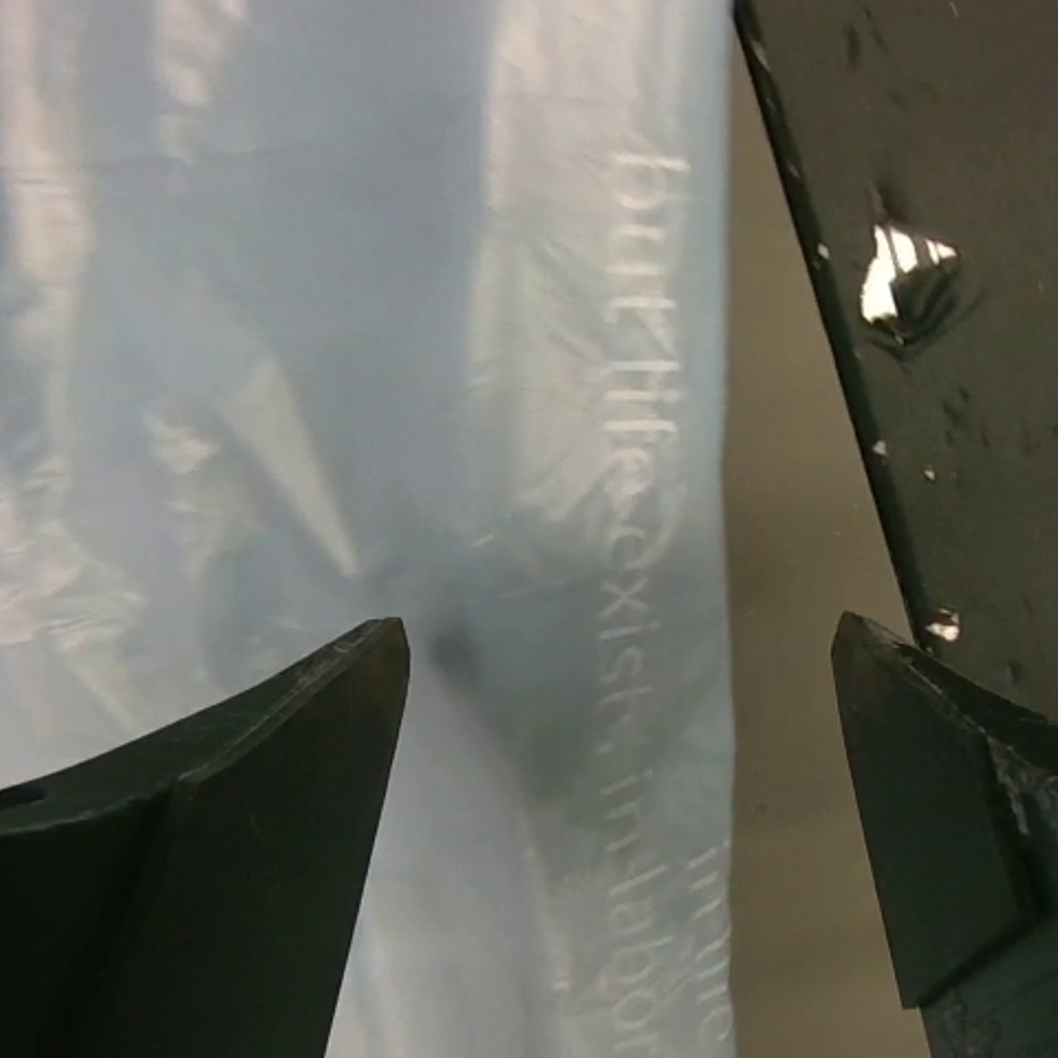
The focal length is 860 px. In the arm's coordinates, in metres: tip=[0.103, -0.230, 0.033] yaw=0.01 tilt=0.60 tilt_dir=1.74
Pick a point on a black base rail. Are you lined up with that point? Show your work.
Black base rail: pixel (1041, 331)
Spot straight below the gripper: (631, 590)
Gap right in the image ≈ 0.073 m
Gap up in the image ≈ 0.050 m
Image right, in the arm's axes = (cos(yaw), sin(yaw)) = (cos(0.01), sin(0.01)) = (1.000, 0.010)
Image up, in the arm's axes = (-sin(yaw), cos(yaw)) = (-0.010, 1.000)
Move = gap right × image right + gap up × image up = 0.073 × (1.000, 0.010) + 0.050 × (-0.010, 1.000) = (0.072, 0.051) m
Goal = tip + move = (0.103, -0.230) + (0.072, 0.051) = (0.175, -0.179) m
Length of the move = √(0.072² + 0.051²) = 0.088 m
Lined up (within 0.02 m)? 0.088 ≥ 0.02, so no
